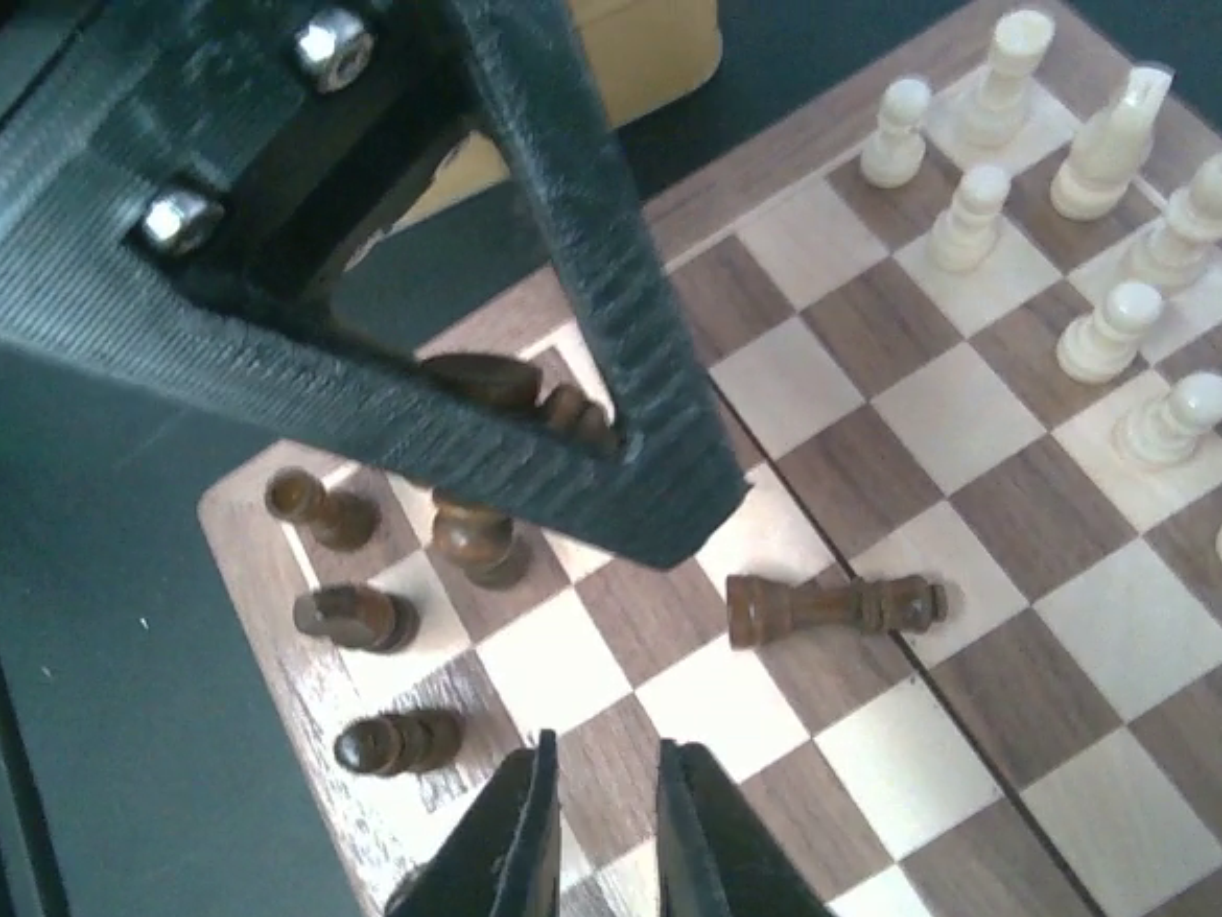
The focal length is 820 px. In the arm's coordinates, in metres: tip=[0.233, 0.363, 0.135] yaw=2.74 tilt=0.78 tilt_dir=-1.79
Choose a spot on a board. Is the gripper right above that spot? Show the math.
Board: at (1014, 792)
Going straight down, the gripper lands at: (684, 778)
Offset right in the picture ≈ 0.071 m
Offset up in the picture ≈ -0.004 m
Picture right, in the arm's axes = (cos(yaw), sin(yaw)) = (cos(2.74), sin(2.74)) = (-0.920, 0.391)
Picture up, in the arm's axes = (-sin(yaw), cos(yaw)) = (-0.391, -0.920)
Move = offset right × picture right + offset up × picture up = 0.071 × (-0.920, 0.391) + (-0.004) × (-0.391, -0.920) = (-0.064, 0.031) m
New position = tip + move = (0.233, 0.363) + (-0.064, 0.031) = (0.169, 0.394) m
Length of the move = √((-0.064)² + 0.031²) = 0.071 m
Lined up (within 0.02 m)? 0.071 ≥ 0.02, so no
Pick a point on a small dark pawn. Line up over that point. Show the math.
Small dark pawn: at (418, 740)
Going straight down, the gripper lands at: (684, 778)
Offset right in the picture ≈ -0.057 m
Offset up in the picture ≈ 0.008 m
Picture right, in the arm's axes = (cos(yaw), sin(yaw)) = (cos(2.74), sin(2.74)) = (-0.920, 0.391)
Picture up, in the arm's axes = (-sin(yaw), cos(yaw)) = (-0.391, -0.920)
Move = offset right × picture right + offset up × picture up = -0.057 × (-0.920, 0.391) + 0.008 × (-0.391, -0.920) = (0.049, -0.030) m
New position = tip + move = (0.233, 0.363) + (0.049, -0.030) = (0.282, 0.333) m
Length of the move = √(0.049² + (-0.030)²) = 0.057 m
Lined up already (within 0.02 m)? 0.057 ≥ 0.02, so no
